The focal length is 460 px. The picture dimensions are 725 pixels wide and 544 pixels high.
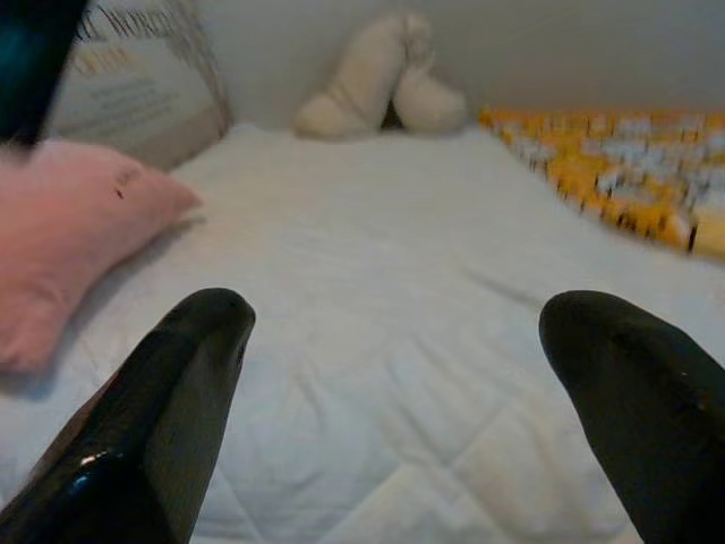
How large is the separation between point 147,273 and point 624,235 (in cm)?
64.7

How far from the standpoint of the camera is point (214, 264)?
60.0cm

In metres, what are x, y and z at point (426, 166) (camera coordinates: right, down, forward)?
(0.138, -0.218, 0.977)

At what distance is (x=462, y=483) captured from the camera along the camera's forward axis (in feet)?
1.117

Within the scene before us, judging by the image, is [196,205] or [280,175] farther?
[280,175]

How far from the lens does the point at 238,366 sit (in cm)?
10.0

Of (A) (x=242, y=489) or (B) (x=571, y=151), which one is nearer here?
(A) (x=242, y=489)

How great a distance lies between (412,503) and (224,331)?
11.79 inches

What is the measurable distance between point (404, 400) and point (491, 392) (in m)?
0.074

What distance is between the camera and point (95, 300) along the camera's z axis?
52.0 centimetres

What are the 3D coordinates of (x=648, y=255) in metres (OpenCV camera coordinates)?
(0.372, -0.018, 0.598)

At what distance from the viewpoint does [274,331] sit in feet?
1.539

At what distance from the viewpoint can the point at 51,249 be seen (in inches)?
17.25

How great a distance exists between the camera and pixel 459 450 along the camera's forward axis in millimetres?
355

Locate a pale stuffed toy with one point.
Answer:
(378, 85)

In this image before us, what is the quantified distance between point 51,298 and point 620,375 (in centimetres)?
47.8

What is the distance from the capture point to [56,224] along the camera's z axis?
456 millimetres

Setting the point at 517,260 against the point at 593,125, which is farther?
the point at 593,125
